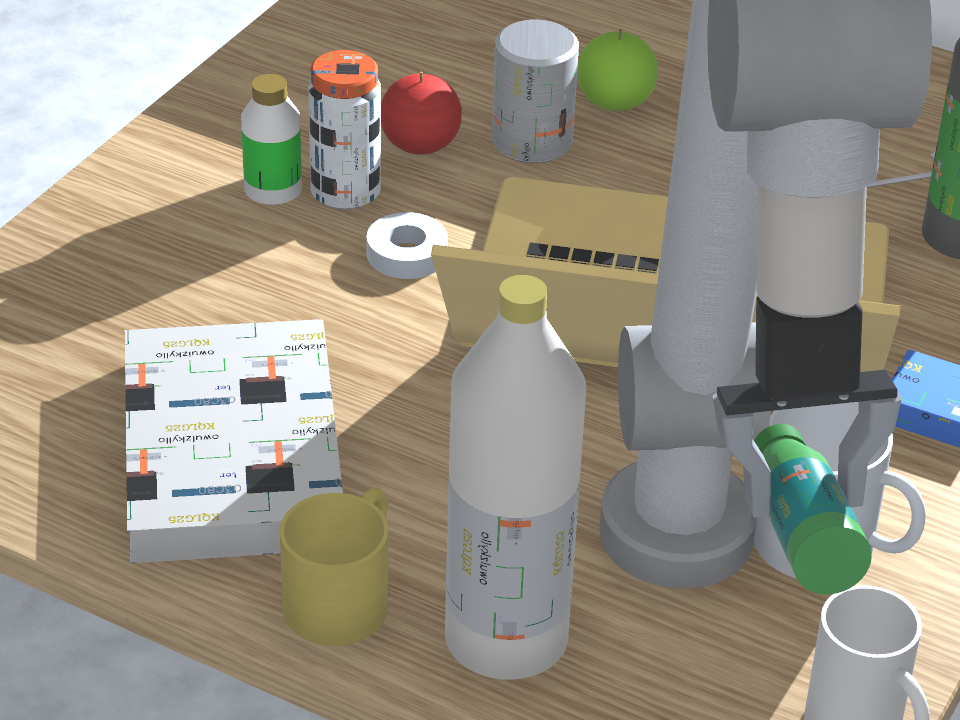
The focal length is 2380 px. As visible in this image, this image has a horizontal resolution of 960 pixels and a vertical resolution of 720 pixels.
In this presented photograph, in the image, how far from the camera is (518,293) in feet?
4.895

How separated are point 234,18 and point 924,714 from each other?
2.200 metres

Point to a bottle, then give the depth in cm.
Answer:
(271, 143), 204.3 cm

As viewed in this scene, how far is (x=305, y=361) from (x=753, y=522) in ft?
1.244

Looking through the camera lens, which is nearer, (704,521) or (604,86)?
(704,521)

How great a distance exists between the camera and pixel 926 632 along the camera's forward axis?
170.6 centimetres

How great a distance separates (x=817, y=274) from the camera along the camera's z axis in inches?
48.10

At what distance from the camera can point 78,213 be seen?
2.067 m

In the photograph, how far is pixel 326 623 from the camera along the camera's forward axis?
1.666 meters

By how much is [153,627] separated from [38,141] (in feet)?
5.465

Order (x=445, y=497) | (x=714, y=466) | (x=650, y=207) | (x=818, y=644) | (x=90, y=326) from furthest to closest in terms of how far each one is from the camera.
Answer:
(x=650, y=207) → (x=90, y=326) → (x=445, y=497) → (x=714, y=466) → (x=818, y=644)

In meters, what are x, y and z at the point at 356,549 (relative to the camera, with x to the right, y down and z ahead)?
(-0.089, 0.137, 1.717)

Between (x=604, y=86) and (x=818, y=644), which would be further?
(x=604, y=86)

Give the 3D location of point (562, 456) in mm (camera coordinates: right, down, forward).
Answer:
(53, 62, 1541)

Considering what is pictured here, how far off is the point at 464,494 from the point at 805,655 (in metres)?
0.293

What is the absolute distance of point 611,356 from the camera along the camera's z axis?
6.249 feet

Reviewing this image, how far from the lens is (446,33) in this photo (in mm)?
2309

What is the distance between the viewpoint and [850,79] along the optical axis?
45.47 inches
